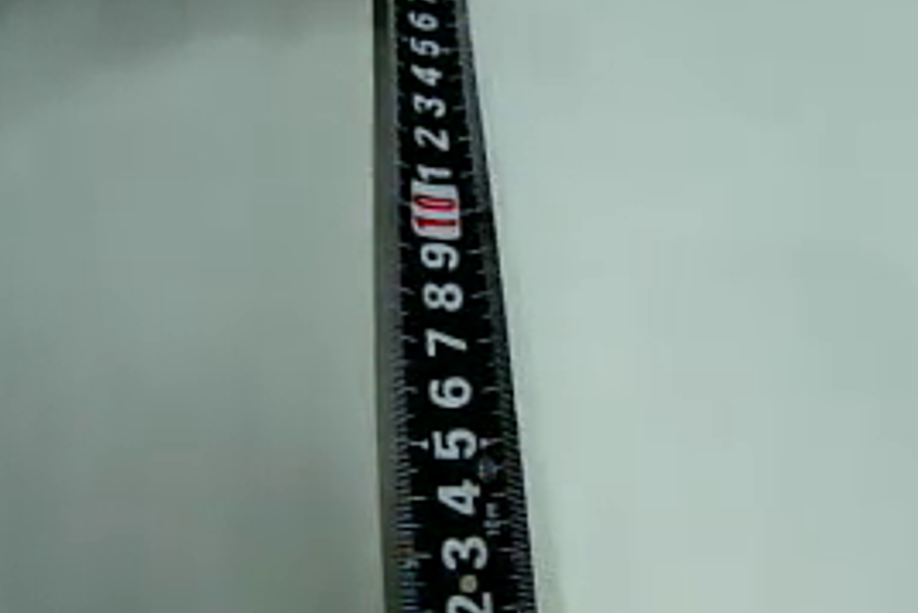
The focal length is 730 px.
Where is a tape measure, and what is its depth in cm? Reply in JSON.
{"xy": [453, 477], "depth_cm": 12.3}
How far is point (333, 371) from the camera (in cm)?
14.9
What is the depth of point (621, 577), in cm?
13.3
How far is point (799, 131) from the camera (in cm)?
17.2
